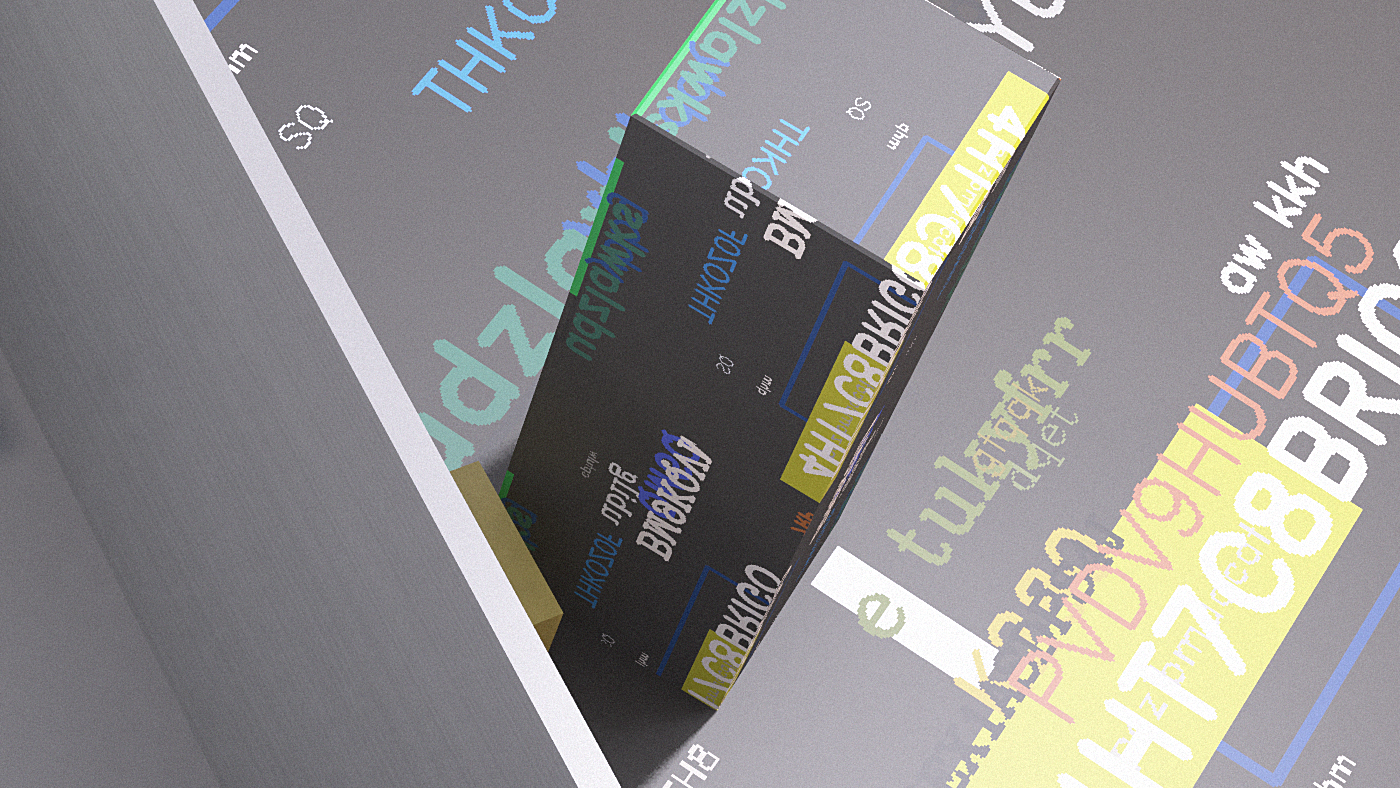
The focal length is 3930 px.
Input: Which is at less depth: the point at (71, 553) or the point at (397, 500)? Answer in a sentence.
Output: Pretty sure it's the point at (397, 500).
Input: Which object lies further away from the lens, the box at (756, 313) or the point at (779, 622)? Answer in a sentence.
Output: The point at (779, 622) is more distant.
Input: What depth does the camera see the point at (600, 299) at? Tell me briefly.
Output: Around 908 mm.
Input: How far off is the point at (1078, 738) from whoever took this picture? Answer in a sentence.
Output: The point at (1078, 738) sits about 1039 mm away.
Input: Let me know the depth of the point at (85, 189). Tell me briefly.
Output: Approximately 913 mm.
